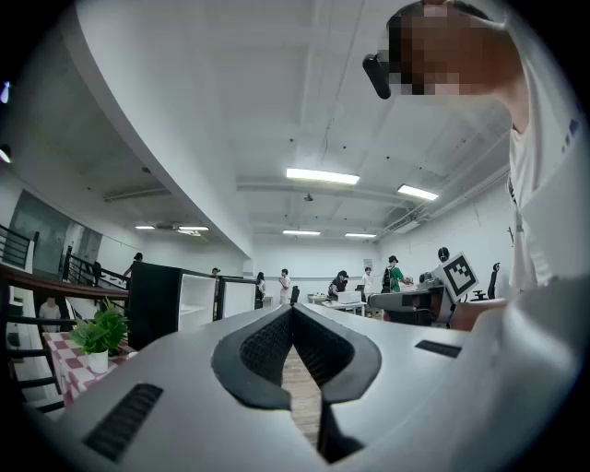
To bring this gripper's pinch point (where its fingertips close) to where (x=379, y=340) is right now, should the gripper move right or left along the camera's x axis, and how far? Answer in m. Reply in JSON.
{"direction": "right", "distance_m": 0.034}

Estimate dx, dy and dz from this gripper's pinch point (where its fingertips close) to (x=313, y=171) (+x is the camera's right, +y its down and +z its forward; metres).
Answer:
(0.330, -1.072, 1.889)

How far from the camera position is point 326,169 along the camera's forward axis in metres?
2.991

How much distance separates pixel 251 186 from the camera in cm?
332.1

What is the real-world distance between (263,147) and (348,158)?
1801 mm

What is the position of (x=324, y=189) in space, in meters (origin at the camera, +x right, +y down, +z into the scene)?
(0.836, -1.249, 3.461)

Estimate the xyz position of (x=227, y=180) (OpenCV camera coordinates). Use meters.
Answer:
(-1.348, -1.201, 2.649)

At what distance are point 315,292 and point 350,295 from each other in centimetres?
258.8

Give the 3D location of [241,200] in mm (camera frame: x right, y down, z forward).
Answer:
(-1398, -1042, 3731)

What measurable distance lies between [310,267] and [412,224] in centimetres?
419.1

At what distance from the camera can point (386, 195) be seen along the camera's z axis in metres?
3.436

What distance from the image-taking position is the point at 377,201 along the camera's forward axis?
355.1 centimetres

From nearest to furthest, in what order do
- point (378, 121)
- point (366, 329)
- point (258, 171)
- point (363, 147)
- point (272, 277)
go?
1. point (366, 329)
2. point (378, 121)
3. point (363, 147)
4. point (258, 171)
5. point (272, 277)

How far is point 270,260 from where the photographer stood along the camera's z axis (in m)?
5.553

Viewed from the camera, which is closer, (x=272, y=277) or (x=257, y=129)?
(x=257, y=129)

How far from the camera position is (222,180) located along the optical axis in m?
2.434

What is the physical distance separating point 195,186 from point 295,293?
457.6 cm

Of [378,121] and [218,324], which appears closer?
[218,324]

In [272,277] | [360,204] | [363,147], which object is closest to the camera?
[363,147]

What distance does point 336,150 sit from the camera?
251.7 cm

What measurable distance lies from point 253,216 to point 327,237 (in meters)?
3.160

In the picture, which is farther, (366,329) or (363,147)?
(363,147)

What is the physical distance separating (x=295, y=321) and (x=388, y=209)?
5.517 meters

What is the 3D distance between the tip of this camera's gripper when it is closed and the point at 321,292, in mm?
5742

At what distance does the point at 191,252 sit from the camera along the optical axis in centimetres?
481.8

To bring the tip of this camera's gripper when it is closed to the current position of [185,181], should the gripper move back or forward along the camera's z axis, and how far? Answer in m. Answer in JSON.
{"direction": "forward", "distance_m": 1.269}

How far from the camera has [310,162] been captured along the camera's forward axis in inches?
111.49
